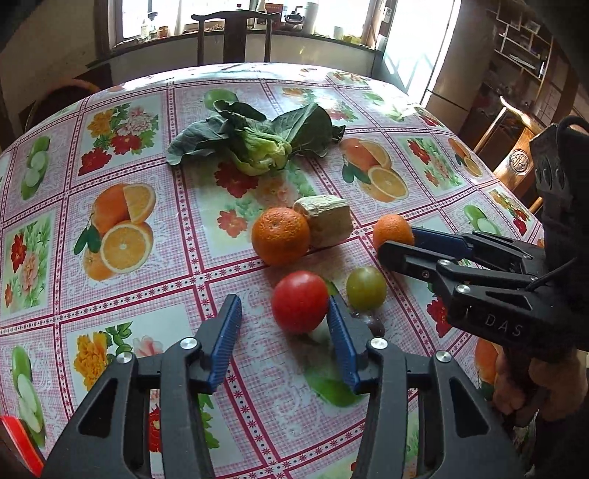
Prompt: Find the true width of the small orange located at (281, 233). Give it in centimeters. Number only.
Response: 3.4

